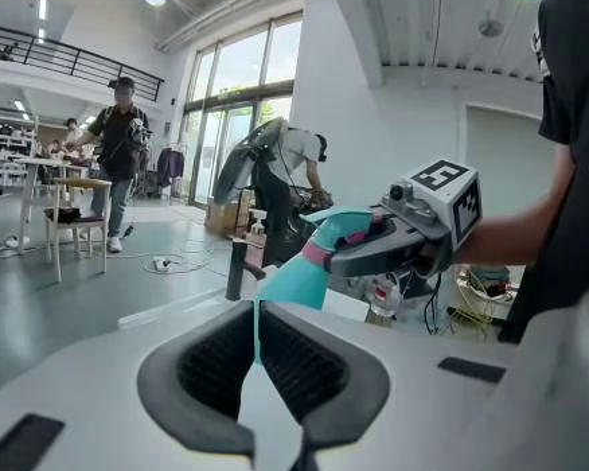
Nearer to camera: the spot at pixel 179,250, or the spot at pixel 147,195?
spot at pixel 179,250
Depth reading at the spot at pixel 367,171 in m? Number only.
2.66
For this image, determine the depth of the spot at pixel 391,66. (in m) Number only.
2.19
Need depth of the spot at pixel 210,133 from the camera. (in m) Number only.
4.22
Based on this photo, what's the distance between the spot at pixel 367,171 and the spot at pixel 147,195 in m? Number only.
5.22
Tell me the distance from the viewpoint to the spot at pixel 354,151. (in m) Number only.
2.68
